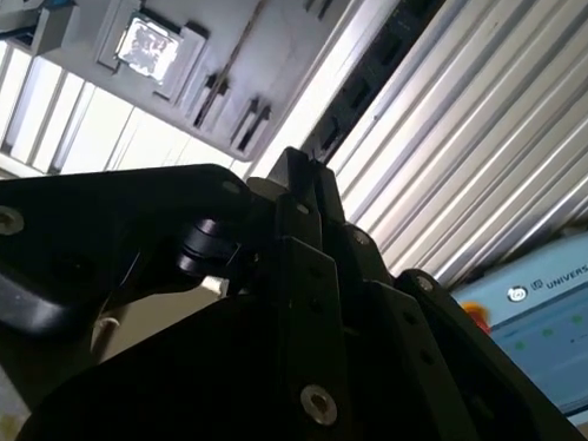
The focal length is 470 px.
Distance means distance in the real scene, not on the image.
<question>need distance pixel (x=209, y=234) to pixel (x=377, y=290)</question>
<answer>about 3.8 cm</answer>
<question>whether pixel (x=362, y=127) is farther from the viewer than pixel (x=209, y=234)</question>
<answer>yep</answer>
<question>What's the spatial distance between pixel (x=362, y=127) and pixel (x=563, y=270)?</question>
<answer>about 20.7 cm</answer>
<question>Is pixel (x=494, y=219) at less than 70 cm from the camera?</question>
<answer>yep</answer>
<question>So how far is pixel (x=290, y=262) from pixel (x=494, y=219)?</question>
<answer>about 35.9 cm</answer>
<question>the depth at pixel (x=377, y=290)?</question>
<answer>about 9.6 cm</answer>
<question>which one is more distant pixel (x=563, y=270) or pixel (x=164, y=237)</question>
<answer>pixel (x=563, y=270)</answer>
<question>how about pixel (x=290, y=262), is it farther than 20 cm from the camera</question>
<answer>nope</answer>
